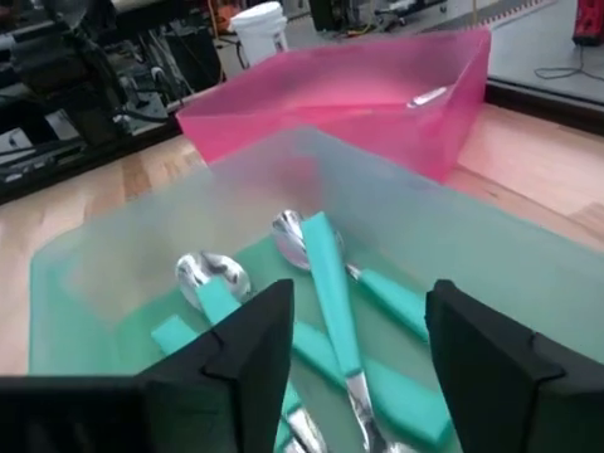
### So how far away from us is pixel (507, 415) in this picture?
6.4 centimetres

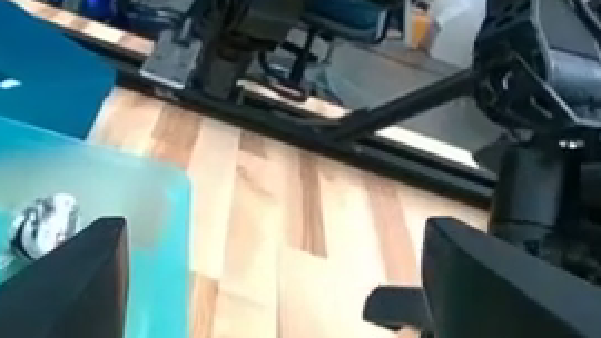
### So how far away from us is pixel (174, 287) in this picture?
40.2 centimetres

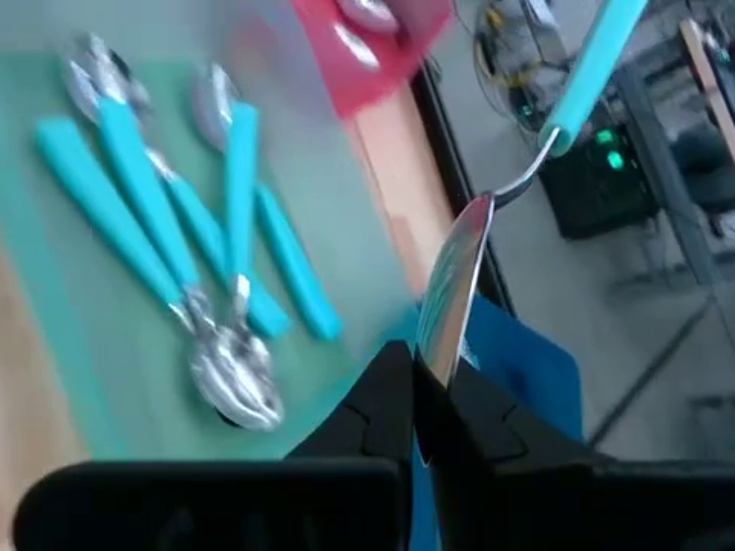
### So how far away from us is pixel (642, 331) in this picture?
334.1 centimetres

